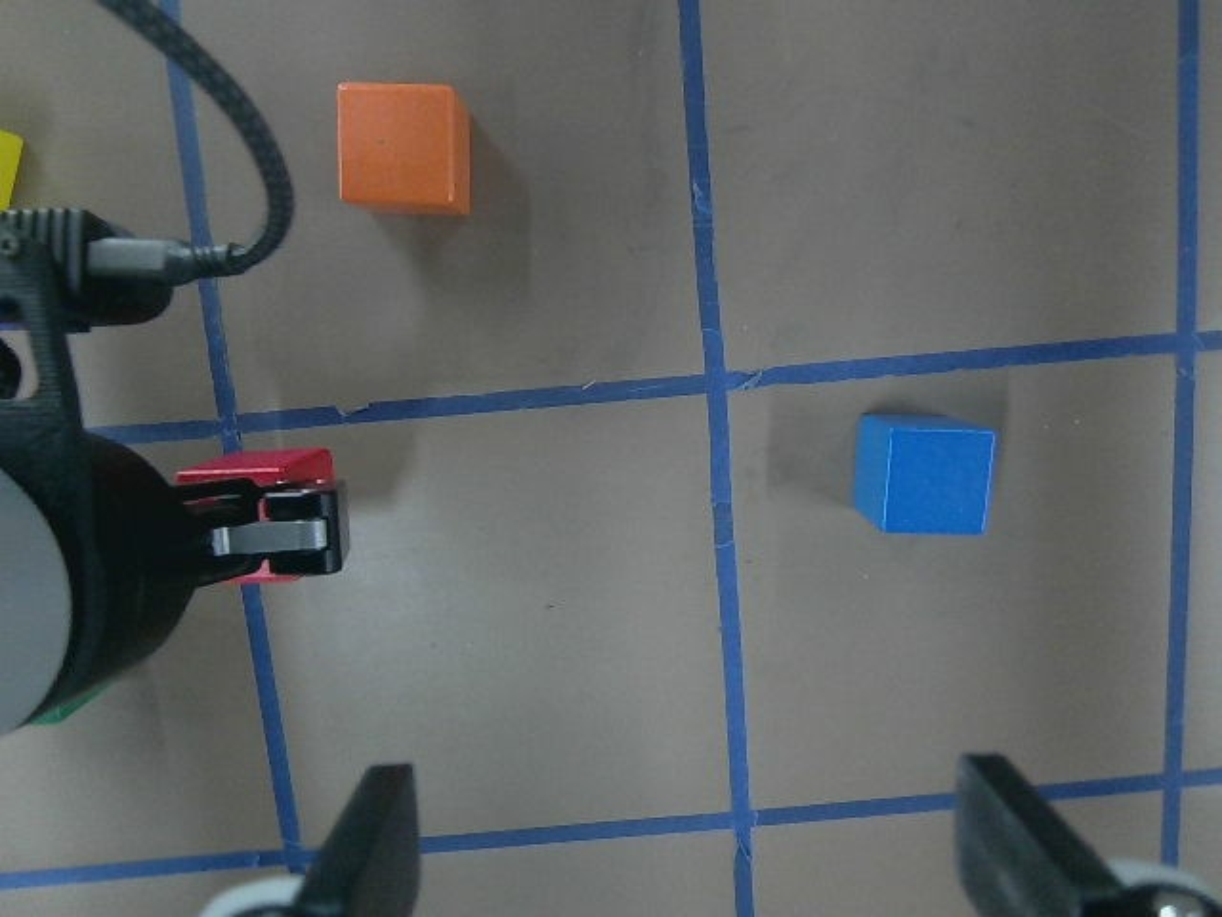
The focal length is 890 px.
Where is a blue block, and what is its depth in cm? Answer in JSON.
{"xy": [923, 482], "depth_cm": 40.3}
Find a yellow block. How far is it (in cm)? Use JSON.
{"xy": [10, 144], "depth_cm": 41.1}
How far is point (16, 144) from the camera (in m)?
0.415
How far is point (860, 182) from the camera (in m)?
0.429
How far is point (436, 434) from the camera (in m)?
0.448
